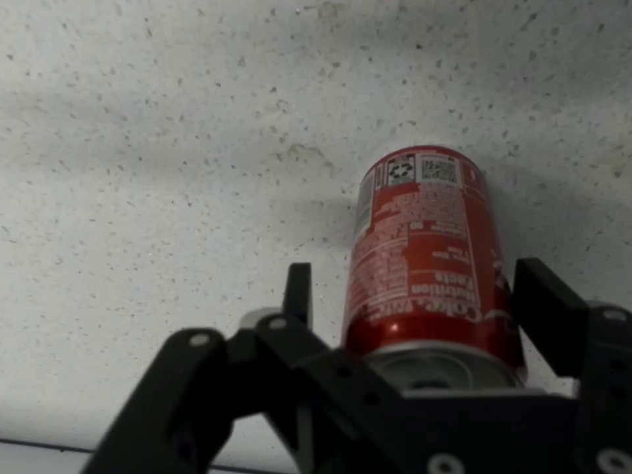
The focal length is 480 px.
Looking through the camera, the point at x=476, y=327 is about 134 mm away.
Looking through the camera, the point at x=368, y=205 is about 185 mm away.
Looking through the camera, the point at x=86, y=274 is about 290 mm away.
Looking through the camera, the point at x=0, y=66 is about 206 mm away.
Looking through the camera, the point at x=586, y=43 is about 167 mm away.
Looking through the camera, the point at x=189, y=228 is about 253 mm away.
The point at x=0, y=66 lies at a distance from the point at x=580, y=126 of about 240 mm.
